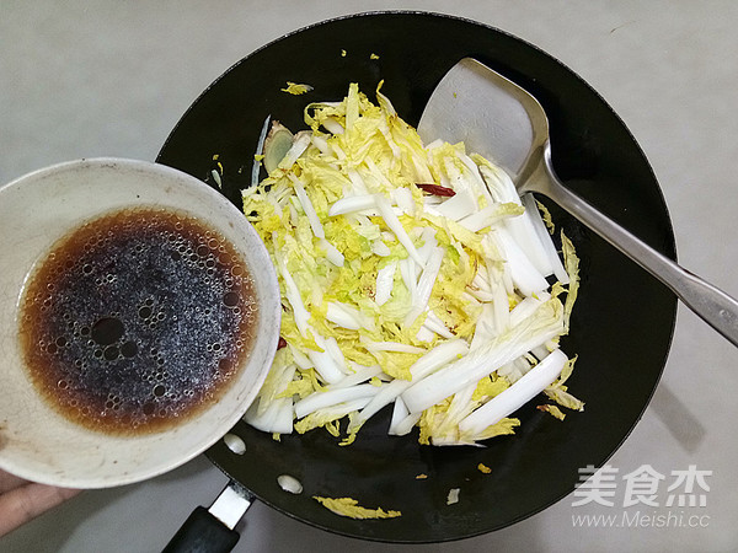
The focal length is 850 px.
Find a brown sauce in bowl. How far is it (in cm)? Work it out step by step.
Location: (137, 321)
Edge pixels: (31, 377), (245, 264)
Size in pixels = √((245 - 31)² + (377 - 264)²) = 242 px
Physical size ≈ 12.1 cm
Distance = focal length × physical size / size in pixels = 850 × 12.1 / 242 = 42.5 cm
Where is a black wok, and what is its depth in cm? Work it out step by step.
Location: (597, 322)
Edge pixels: (383, 12), (523, 517)
Size in pixels = √((523 - 383)² + (517 - 12)²) = 524 px
Physical size ≈ 30.4 cm
Distance = focal length × physical size / size in pixels = 850 × 30.4 / 524 = 49.3 cm
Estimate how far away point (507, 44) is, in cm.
48.5
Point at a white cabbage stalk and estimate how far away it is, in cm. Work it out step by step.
Location: (515, 395)
Edge pixels: (461, 433), (566, 356)
Size in pixels = √((566 - 461)² + (433 - 356)²) = 130 px
Physical size ≈ 7.5 cm
Distance = focal length × physical size / size in pixels = 850 × 7.5 / 130 = 49.0 cm
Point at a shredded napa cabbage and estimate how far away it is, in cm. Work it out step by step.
Location: (405, 283)
Edge pixels: (290, 91), (493, 434)
Size in pixels = √((493 - 290)² + (434 - 91)²) = 399 px
Physical size ≈ 23.3 cm
Distance = focal length × physical size / size in pixels = 850 × 23.3 / 399 = 49.6 cm
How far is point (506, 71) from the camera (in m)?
0.497
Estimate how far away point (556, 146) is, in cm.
50.2
